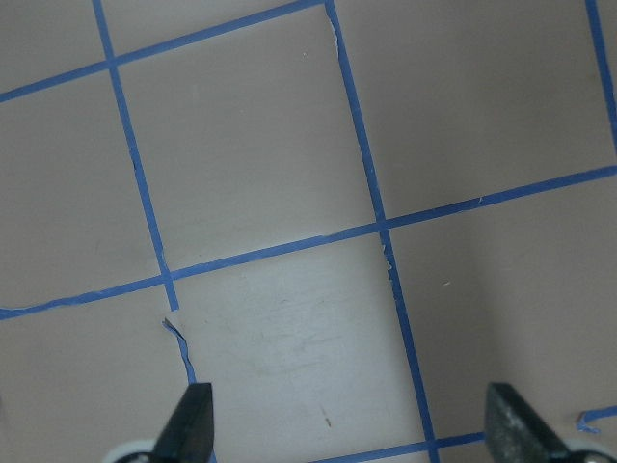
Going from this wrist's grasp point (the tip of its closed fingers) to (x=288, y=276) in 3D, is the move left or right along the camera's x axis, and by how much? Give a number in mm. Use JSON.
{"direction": "left", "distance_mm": 38}

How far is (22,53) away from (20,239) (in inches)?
8.12

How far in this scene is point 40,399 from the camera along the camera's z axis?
1.688 ft

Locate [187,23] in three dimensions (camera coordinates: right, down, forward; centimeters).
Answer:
(-13.2, -21.8, 46.8)

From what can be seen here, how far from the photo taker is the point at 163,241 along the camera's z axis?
0.49 meters

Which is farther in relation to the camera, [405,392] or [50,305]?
[50,305]

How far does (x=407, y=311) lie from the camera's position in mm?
466

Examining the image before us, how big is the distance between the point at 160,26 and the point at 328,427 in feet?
1.53

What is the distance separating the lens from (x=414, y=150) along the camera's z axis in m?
0.46

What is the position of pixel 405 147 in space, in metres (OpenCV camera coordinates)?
(0.094, -0.085, 0.455)

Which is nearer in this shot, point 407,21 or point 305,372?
point 407,21

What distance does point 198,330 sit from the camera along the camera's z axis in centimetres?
49.0

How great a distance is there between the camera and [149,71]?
0.48 meters

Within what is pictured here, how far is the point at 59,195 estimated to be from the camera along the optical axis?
496mm

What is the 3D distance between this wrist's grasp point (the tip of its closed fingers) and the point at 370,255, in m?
0.31

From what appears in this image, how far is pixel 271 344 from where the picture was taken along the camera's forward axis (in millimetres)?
483

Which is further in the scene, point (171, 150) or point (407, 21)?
point (171, 150)

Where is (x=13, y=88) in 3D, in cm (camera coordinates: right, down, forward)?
(-33.3, -15.8, 49.3)

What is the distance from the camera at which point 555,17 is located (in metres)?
0.43

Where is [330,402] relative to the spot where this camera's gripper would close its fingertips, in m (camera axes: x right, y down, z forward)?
(0.007, 0.127, 0.321)

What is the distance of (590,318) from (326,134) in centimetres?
32.7

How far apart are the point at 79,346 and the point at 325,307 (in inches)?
11.19

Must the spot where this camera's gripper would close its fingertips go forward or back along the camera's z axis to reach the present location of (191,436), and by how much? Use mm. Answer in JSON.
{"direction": "back", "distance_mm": 40}

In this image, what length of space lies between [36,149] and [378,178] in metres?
0.38

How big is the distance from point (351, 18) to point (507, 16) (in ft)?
0.50
